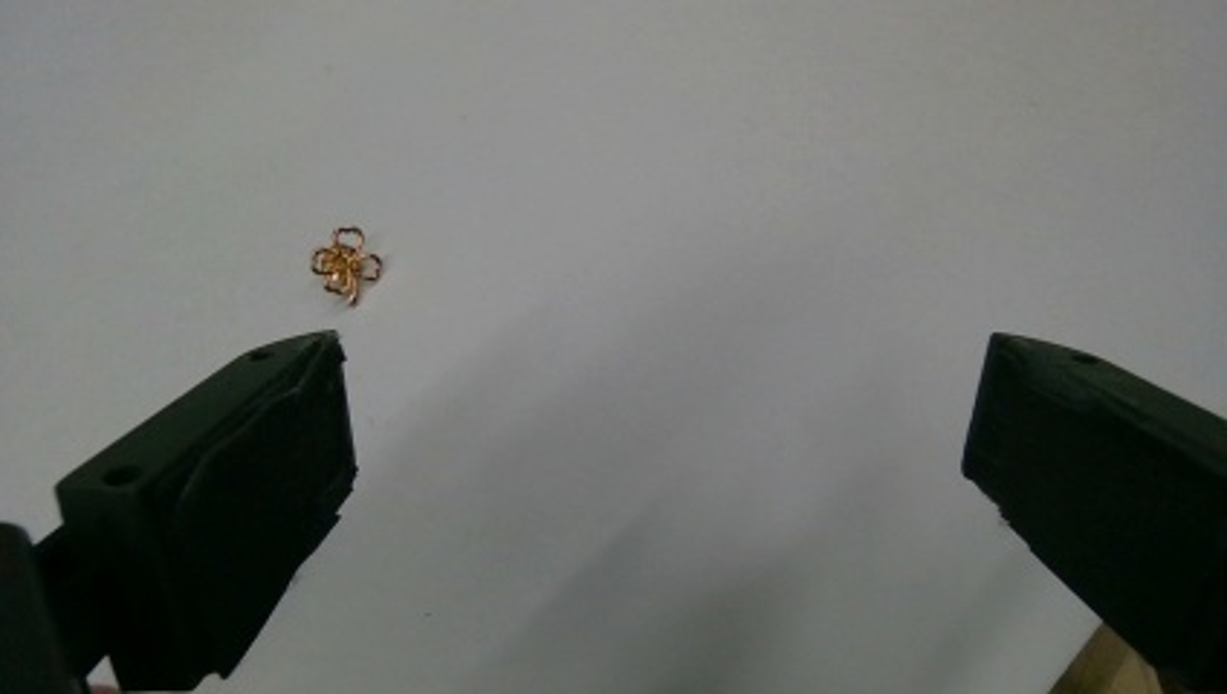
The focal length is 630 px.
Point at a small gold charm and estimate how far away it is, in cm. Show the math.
Position in the image: (345, 261)
Edges: (325, 287), (364, 248)
Apparent size = √((364 - 325)² + (287 - 248)²) = 55 px
Real size ≈ 1.5 cm
Distance = focal length · real size / apparent size = 630 · 1.5 / 55 = 17.2 cm
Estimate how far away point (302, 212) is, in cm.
19.4
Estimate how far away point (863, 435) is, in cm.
14.6
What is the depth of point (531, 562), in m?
0.141
